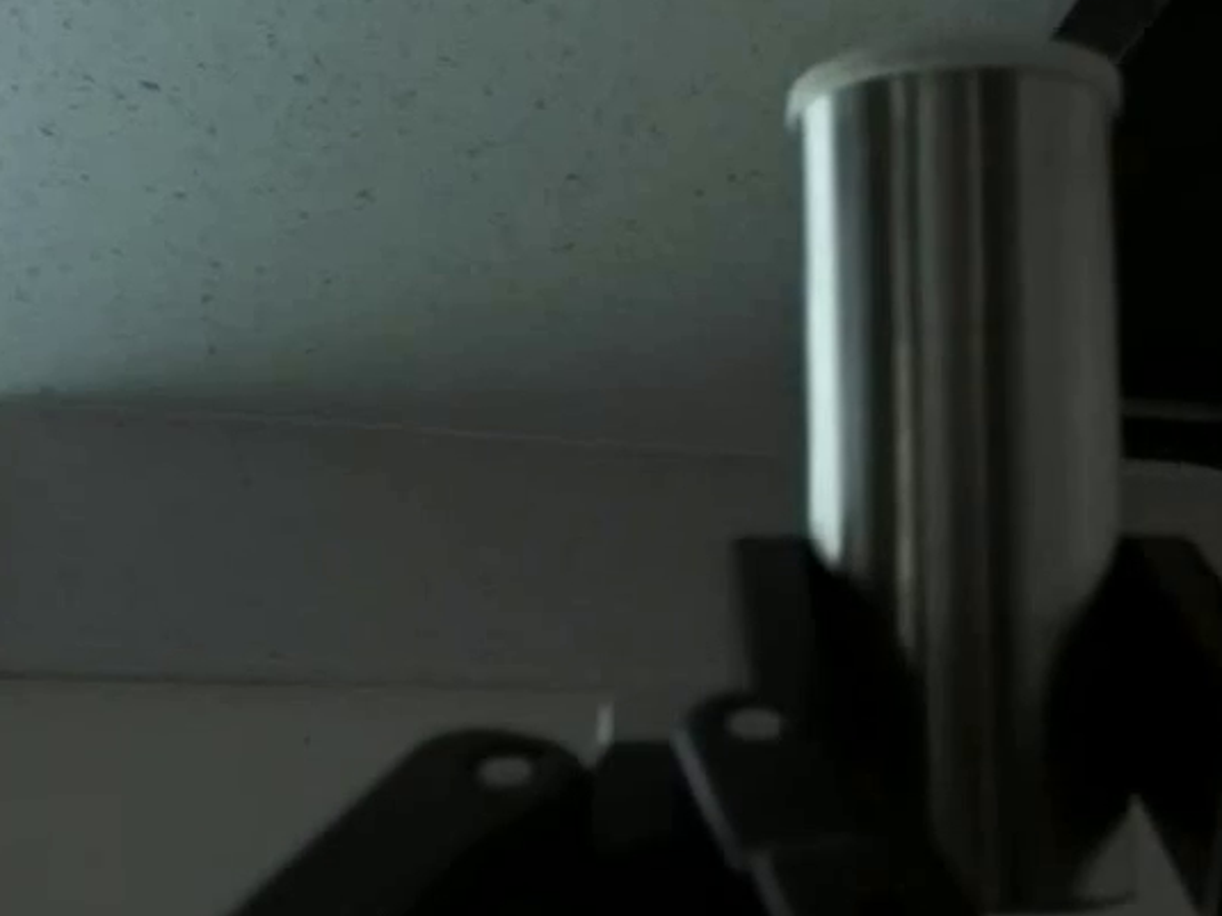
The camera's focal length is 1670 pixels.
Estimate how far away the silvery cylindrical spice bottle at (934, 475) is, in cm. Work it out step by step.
Real size ≈ 2.9 cm
Edge pixels: (805, 476), (1117, 474)
Size in the image = sqrt((1117 - 805)^2 + (476 - 474)^2) = 312 px
Distance from the camera = focal length * real size / size in the image = 1670 * 2.9 / 312 = 15.5 cm
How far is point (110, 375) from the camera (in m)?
0.61
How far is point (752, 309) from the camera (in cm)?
60.7
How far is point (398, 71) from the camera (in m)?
0.48
